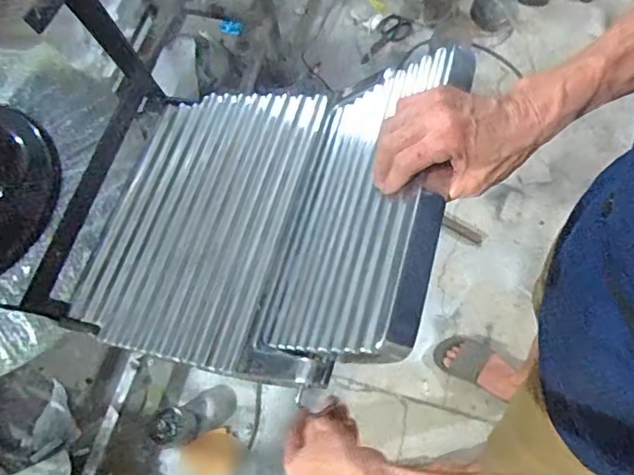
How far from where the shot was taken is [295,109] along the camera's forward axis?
0.713 m

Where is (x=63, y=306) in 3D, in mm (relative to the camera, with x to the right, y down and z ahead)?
(-313, 86, 683)

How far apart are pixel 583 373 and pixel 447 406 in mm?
913

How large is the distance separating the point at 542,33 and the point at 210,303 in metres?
1.634

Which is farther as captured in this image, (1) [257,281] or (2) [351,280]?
(1) [257,281]

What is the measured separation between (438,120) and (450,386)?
1.086m

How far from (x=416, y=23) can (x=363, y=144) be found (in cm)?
141.4

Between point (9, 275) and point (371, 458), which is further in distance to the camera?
point (9, 275)

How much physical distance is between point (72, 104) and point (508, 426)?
3.109ft

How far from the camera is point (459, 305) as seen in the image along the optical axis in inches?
55.41

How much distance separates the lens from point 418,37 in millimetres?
1800

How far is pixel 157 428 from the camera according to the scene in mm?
1339

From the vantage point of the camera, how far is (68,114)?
101.9 centimetres

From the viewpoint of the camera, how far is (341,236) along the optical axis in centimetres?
53.2

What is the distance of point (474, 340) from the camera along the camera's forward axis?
4.543ft

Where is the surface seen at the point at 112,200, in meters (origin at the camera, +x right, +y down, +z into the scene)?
(-0.343, -0.063, 0.920)

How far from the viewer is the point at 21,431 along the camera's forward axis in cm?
138.0

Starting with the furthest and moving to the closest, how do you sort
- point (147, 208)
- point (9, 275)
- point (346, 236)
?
point (9, 275) → point (147, 208) → point (346, 236)

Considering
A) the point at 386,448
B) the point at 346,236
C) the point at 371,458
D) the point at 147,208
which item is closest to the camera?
the point at 371,458

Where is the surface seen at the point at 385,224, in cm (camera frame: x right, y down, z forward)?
(6.2, -1.2, 47.2)

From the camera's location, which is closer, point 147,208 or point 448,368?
point 147,208

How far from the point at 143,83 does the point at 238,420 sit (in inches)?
36.73

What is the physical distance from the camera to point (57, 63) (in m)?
1.095
